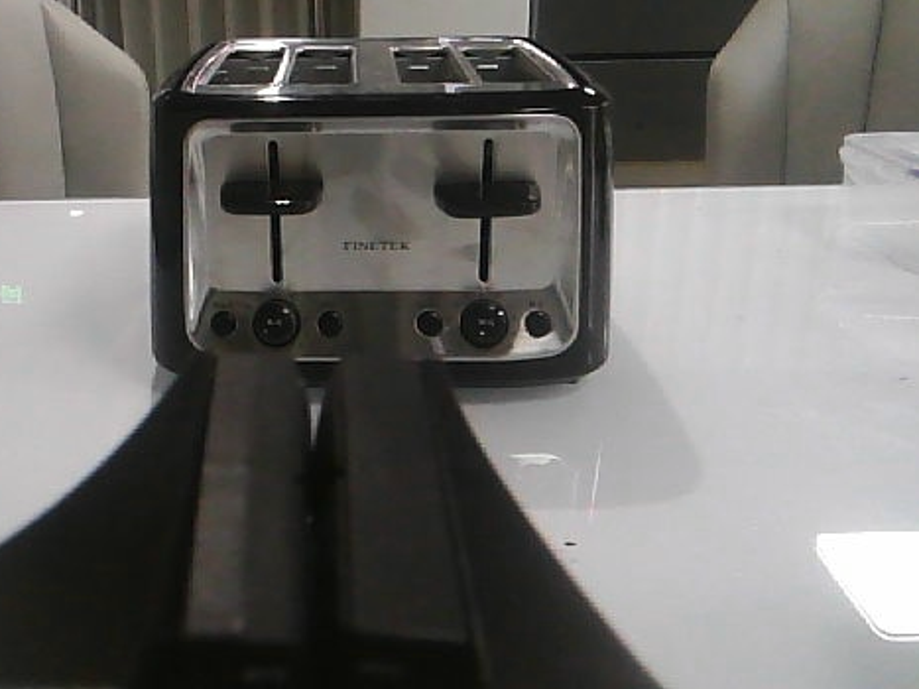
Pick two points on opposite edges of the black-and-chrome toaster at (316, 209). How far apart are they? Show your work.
Physical size: about 24.8 cm
Endpoints: (152, 209), (609, 209)
Apparent size = 609 - 152 = 457 px
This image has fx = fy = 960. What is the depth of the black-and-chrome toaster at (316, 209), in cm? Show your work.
Distance = focal length * physical size / apparent size = 960 * 24.8 / 457 = 52.1 cm
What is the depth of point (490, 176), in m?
0.517
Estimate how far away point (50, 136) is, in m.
1.631
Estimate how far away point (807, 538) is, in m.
0.429
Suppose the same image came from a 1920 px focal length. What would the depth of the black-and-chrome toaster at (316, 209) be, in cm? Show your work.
Distance = focal length * physical size / apparent size = 1920 * 24.8 / 457 = 104.2 cm
